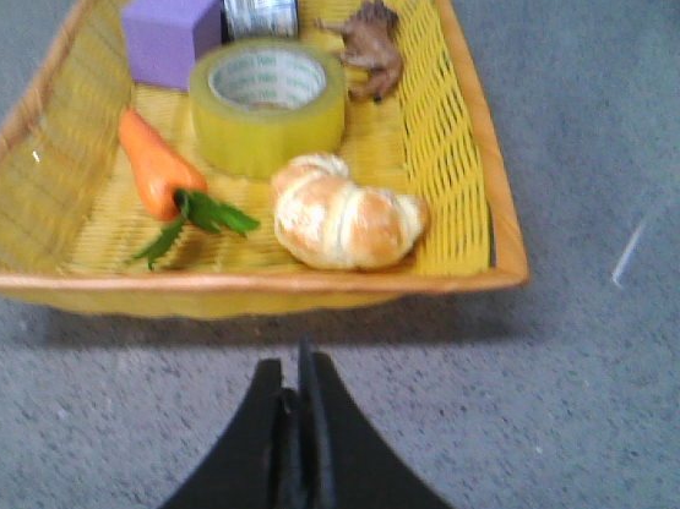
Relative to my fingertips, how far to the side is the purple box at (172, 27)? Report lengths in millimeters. left: 89 mm
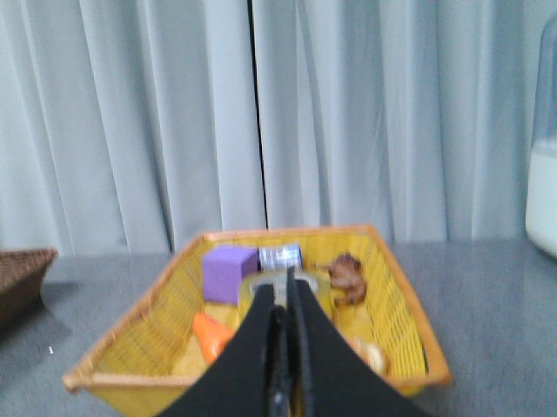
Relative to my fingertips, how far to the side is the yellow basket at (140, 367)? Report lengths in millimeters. left: 131 mm
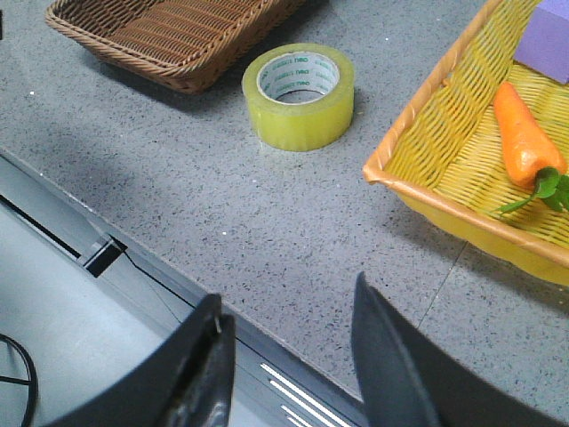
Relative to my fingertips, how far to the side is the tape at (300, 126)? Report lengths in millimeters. right: 13 mm
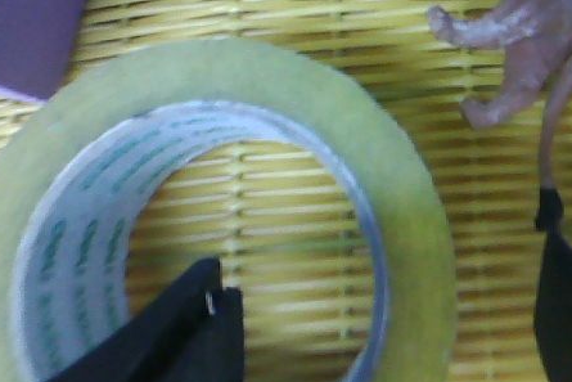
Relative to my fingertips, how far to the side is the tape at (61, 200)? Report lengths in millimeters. left: 73 mm
